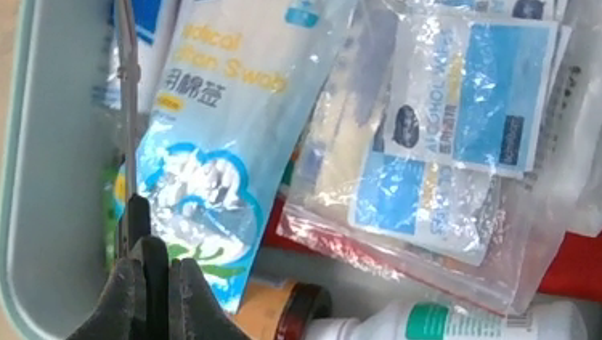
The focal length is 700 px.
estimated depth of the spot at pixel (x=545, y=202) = 24 centimeters
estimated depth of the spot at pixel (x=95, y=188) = 35 centimeters
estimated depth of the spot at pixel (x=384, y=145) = 26 centimeters
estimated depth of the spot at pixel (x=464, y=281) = 25 centimeters
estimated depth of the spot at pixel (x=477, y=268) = 25 centimeters
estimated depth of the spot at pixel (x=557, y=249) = 26 centimeters
